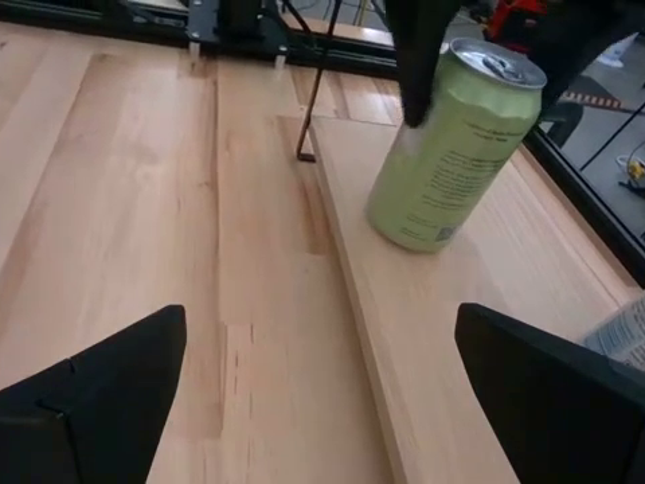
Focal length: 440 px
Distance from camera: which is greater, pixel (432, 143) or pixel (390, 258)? pixel (390, 258)
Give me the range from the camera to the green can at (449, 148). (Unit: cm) around 24.7 centimetres
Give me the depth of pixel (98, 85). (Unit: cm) around 42.6 centimetres
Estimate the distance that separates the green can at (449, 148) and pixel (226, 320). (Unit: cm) around 17.0 centimetres
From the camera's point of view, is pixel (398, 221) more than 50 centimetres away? nope
